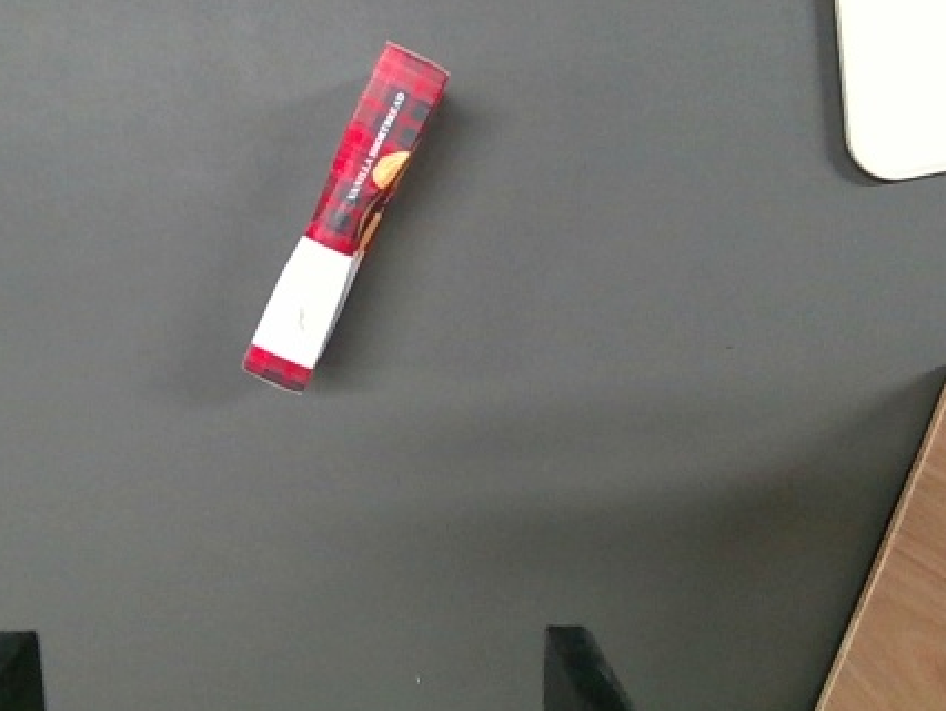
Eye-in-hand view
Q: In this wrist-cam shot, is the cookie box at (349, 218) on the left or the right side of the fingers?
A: Right.
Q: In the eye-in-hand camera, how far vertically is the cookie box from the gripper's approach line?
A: Up: 0.076 m.
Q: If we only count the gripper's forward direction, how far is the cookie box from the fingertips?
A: Around 0.371 m.
